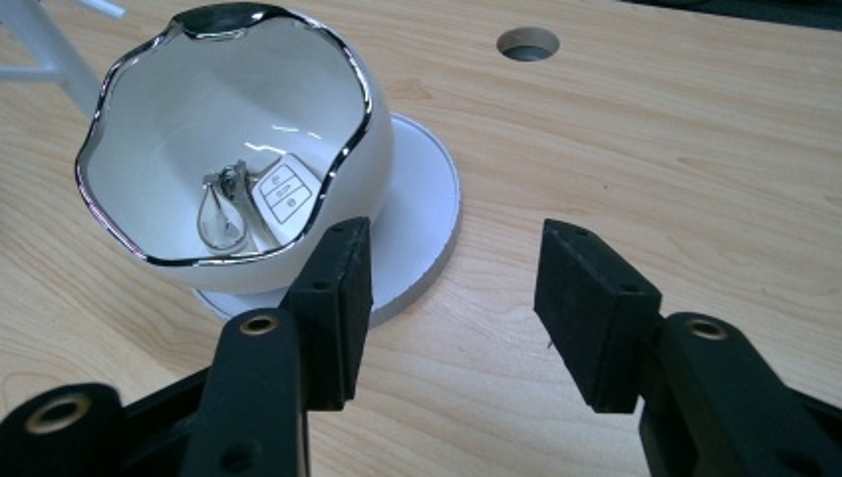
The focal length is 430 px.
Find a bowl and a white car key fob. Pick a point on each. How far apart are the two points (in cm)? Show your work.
Bowl: pixel (235, 156), depth ≈ 24.5 cm
White car key fob: pixel (284, 191), depth ≈ 22.9 cm
Difference across the image ≈ 4.0 cm
Depth difference = 24.5 - 22.9 = 1.6 cm
Total distance = √(difference across the image² + depth difference²) = √(4.0² + 1.6²) = 4.3 cm
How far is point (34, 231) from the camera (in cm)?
28.8
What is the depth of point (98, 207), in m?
0.176
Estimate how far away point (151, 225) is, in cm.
20.8
